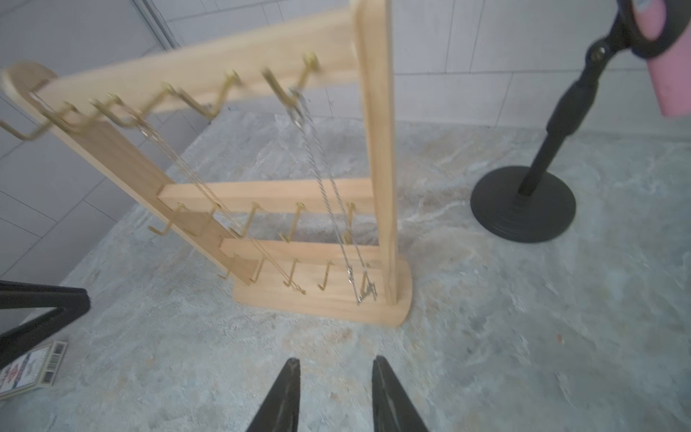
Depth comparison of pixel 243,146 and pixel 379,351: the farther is pixel 243,146.
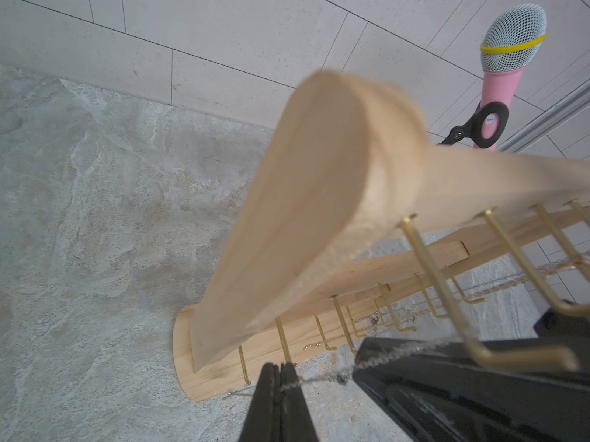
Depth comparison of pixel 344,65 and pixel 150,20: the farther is pixel 344,65.
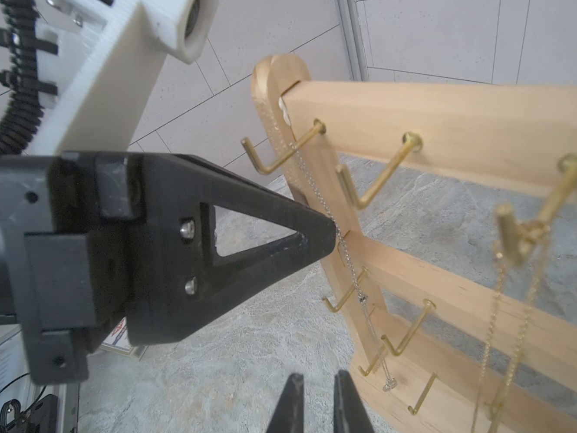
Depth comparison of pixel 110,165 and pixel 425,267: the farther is pixel 425,267.
